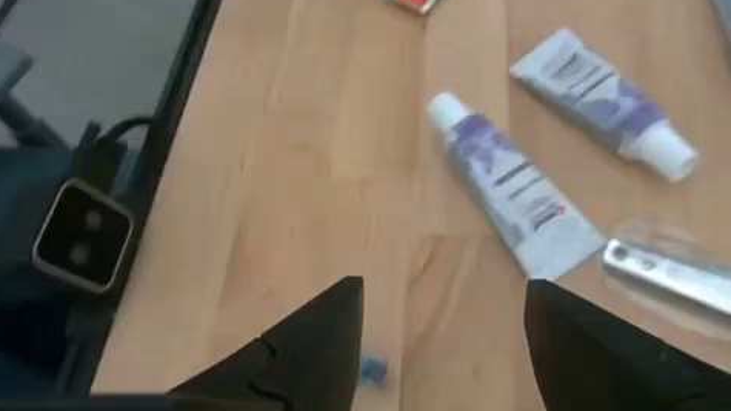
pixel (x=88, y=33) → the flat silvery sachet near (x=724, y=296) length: 205.1 centimeters.
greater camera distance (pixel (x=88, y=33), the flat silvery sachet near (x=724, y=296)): Pixel (x=88, y=33).
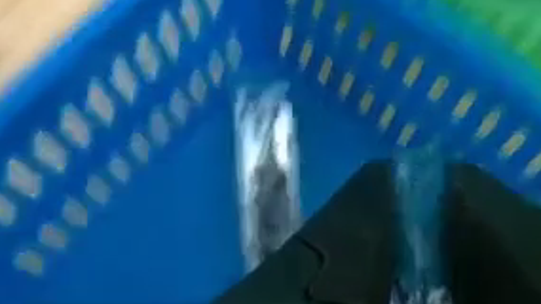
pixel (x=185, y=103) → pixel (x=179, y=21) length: 2.8 centimeters.
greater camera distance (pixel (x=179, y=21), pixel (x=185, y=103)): Pixel (x=185, y=103).
